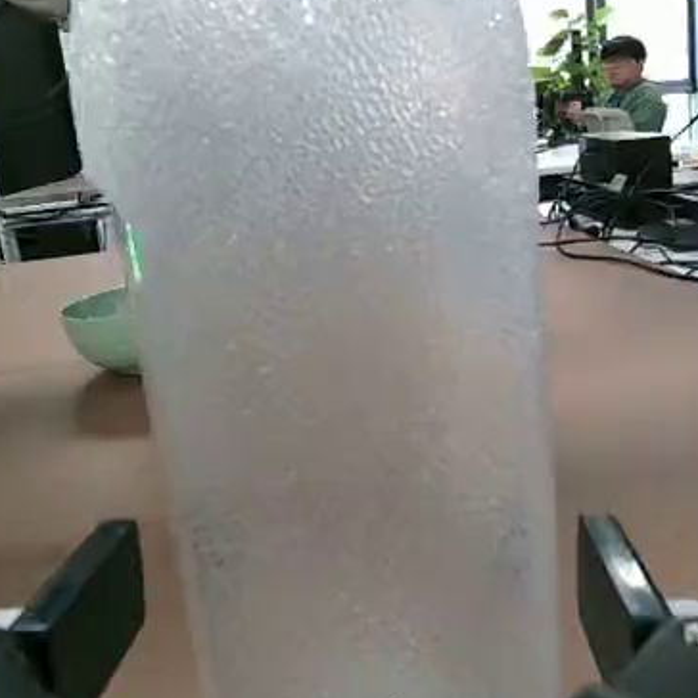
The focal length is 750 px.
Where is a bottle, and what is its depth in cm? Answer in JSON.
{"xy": [348, 282], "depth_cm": 12.1}
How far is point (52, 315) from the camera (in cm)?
84.7
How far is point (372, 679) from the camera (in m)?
0.137
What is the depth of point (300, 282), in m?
0.121
